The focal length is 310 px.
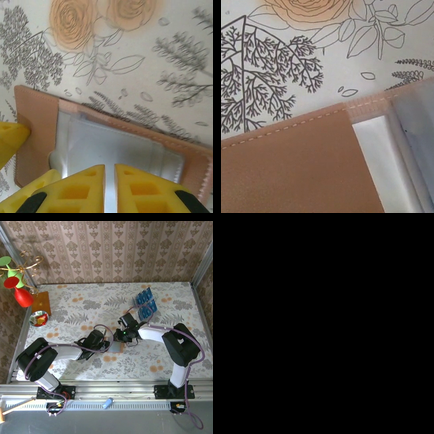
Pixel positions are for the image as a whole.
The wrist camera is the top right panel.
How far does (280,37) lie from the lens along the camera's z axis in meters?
0.120

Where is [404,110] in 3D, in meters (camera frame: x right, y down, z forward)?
(0.029, 0.001, 0.116)

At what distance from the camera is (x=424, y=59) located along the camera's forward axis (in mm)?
123

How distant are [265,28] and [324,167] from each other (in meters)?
0.057

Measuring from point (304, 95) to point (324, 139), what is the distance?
0.018m

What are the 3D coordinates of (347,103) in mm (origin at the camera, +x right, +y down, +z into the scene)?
(8, -1, 114)

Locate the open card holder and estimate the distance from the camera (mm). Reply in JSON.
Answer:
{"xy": [307, 191], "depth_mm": 104}

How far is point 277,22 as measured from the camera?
122mm

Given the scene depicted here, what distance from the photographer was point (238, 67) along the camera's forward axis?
115 mm

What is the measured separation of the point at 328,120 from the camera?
0.367 ft

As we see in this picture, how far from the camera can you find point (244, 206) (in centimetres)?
10.1

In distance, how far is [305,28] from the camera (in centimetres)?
12.2

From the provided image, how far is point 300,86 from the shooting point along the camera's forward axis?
11.5 cm

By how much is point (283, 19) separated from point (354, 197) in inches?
2.85

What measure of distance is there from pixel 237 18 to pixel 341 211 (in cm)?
8.1
